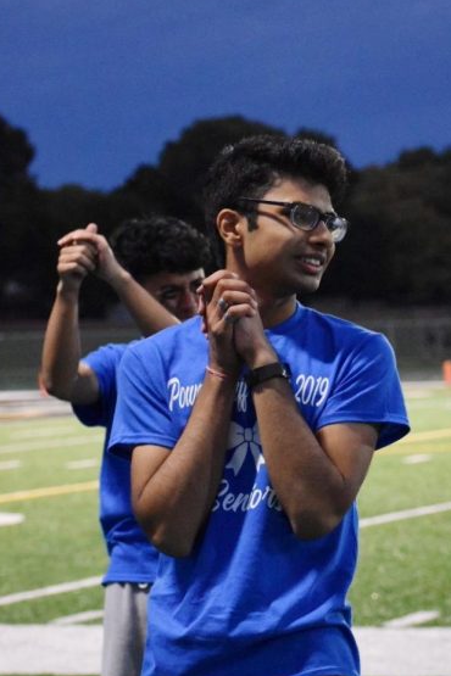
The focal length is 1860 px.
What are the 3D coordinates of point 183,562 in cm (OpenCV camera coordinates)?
(-8, 40, 335)

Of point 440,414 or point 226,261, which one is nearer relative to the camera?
point 226,261

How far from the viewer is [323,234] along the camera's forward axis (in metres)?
3.42

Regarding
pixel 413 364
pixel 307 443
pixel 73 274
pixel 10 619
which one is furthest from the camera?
pixel 413 364

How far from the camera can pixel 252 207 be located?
3.45 meters

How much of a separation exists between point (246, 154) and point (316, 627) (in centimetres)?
90

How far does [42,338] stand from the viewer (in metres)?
57.6

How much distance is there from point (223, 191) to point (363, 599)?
796 centimetres

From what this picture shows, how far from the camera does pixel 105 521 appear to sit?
485cm

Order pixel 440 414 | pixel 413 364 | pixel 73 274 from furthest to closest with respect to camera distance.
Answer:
pixel 413 364 → pixel 440 414 → pixel 73 274

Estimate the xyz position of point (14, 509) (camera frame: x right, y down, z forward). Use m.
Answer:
(-2.00, 1.62, 17.49)

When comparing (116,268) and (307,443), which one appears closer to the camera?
(307,443)

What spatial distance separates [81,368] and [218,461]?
5.67 ft

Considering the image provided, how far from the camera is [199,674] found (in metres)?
3.28

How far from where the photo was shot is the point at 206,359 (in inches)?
135

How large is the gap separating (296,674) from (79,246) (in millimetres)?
1812

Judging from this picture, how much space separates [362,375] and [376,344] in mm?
85

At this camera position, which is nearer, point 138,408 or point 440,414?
point 138,408

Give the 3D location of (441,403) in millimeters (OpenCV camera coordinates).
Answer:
(4112, 1251, 35360)

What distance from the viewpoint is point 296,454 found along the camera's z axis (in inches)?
127

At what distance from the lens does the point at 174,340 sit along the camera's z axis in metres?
3.51

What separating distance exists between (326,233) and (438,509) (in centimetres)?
1343

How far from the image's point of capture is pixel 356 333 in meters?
3.43
